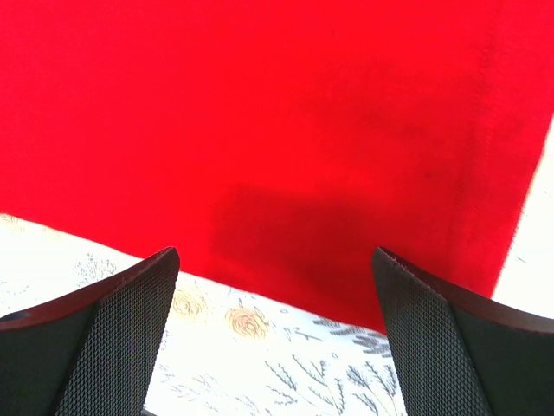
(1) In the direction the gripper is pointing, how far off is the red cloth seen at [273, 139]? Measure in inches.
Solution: About 1.7 inches.
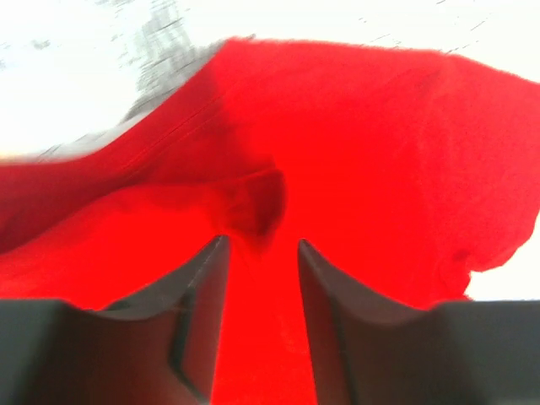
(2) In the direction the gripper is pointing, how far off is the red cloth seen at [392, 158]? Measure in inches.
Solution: About 3.4 inches.
